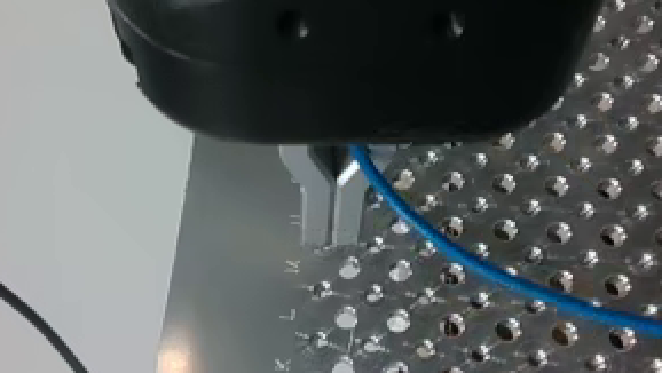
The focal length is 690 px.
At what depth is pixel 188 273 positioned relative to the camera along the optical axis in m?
0.282

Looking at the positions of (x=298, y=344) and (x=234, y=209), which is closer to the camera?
(x=298, y=344)

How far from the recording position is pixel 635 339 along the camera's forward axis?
0.865ft

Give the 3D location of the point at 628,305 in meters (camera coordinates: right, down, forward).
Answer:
(0.110, 0.044, 0.268)

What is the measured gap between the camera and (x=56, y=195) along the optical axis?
0.983 ft

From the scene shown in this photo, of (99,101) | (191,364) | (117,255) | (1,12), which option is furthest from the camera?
(1,12)

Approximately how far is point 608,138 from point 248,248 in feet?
0.506

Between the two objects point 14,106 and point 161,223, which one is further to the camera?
point 14,106

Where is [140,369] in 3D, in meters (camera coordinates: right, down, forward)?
(-0.074, 0.072, 0.267)

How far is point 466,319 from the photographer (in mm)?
269

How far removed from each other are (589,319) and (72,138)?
0.230 metres

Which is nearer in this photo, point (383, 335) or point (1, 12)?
point (383, 335)

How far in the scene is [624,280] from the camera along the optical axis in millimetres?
273

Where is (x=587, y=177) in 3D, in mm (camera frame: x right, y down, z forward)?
(103, -4, 290)

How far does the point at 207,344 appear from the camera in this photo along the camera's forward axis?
0.270 meters

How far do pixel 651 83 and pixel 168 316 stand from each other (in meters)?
0.223

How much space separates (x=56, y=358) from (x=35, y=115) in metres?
0.115

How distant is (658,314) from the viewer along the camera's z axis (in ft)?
0.874

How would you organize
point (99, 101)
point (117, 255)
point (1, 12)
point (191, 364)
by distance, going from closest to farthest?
1. point (191, 364)
2. point (117, 255)
3. point (99, 101)
4. point (1, 12)

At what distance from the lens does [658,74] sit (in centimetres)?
30.6

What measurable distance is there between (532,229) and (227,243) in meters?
0.122

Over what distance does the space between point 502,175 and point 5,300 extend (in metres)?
0.212

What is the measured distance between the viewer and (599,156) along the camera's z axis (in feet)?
0.961
